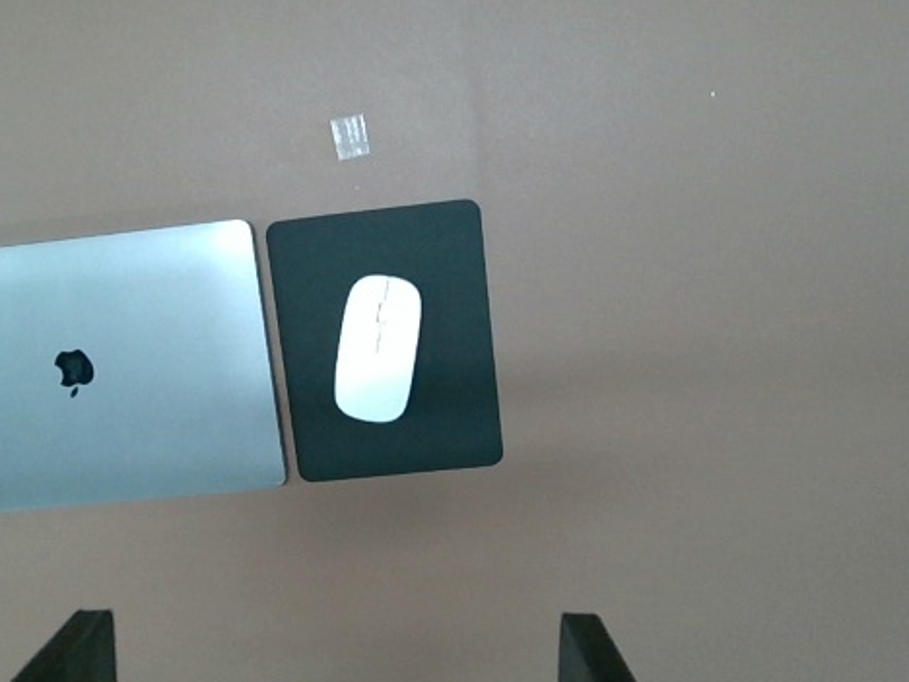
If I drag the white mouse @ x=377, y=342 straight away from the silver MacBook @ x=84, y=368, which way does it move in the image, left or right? right
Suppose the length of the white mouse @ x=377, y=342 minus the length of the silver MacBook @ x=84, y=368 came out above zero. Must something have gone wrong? yes
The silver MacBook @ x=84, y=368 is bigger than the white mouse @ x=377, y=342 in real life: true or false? true
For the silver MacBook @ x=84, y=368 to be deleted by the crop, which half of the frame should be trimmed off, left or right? left
